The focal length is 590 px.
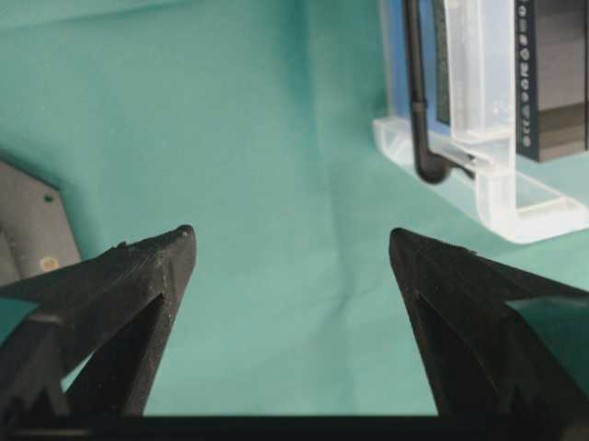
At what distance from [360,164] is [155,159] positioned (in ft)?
0.489

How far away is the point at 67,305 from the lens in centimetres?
10.2

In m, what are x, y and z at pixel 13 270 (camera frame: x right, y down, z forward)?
(-0.182, 0.036, 0.391)

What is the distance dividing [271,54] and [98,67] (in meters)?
0.112

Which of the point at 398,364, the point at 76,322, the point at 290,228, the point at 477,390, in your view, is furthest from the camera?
the point at 398,364

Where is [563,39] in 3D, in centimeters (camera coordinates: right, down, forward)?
(15.2, -9.6, 31.7)

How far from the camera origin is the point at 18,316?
0.096 metres

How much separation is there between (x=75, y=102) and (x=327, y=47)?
6.71 inches

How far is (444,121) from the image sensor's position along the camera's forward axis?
335mm

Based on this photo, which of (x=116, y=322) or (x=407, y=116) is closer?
(x=116, y=322)

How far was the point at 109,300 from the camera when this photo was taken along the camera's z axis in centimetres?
11.1

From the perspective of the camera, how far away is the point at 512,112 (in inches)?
10.64

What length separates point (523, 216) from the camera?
29.4 centimetres

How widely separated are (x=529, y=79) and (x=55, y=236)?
31.1cm

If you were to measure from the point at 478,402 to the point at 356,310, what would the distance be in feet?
1.187

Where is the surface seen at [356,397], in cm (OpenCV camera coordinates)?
(6.3, 15.9, 51.3)

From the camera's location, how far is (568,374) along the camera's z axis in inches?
3.45

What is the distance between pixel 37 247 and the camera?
39.1 centimetres

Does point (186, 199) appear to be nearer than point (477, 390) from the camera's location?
No

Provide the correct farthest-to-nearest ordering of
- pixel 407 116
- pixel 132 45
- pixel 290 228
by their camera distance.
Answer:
pixel 290 228
pixel 407 116
pixel 132 45

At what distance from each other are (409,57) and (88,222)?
0.235 meters

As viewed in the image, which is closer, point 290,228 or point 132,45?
point 132,45

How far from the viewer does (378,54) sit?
0.412 meters
